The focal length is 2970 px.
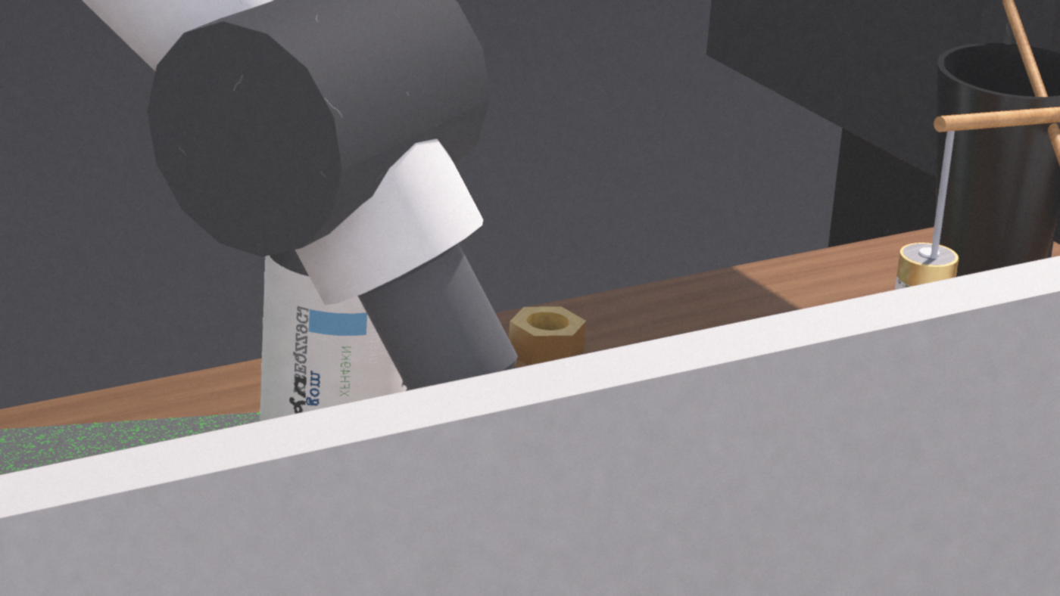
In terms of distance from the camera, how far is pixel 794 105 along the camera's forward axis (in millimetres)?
3959

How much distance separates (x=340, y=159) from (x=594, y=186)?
2559 millimetres

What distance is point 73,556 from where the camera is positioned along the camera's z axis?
729 mm

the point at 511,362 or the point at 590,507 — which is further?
the point at 511,362

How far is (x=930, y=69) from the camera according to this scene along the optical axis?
1.709 m

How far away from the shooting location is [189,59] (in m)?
1.126

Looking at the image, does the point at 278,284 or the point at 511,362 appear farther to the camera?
the point at 278,284

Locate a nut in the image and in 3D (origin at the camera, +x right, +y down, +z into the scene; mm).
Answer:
[547, 334], at (10, 21, 1688)

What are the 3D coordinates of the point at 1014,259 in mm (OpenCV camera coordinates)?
(238, -19, 1460)

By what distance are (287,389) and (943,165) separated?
352 millimetres

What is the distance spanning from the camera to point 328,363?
4.715ft

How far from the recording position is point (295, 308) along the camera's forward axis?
1.432 m

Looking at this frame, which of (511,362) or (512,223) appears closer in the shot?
(511,362)

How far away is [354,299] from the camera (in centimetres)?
142.3

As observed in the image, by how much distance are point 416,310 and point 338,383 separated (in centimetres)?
29.4

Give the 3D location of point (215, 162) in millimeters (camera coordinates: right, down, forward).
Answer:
(-120, -52, 1136)

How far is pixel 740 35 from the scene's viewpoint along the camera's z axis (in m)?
1.854

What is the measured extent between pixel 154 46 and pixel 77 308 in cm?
211.0
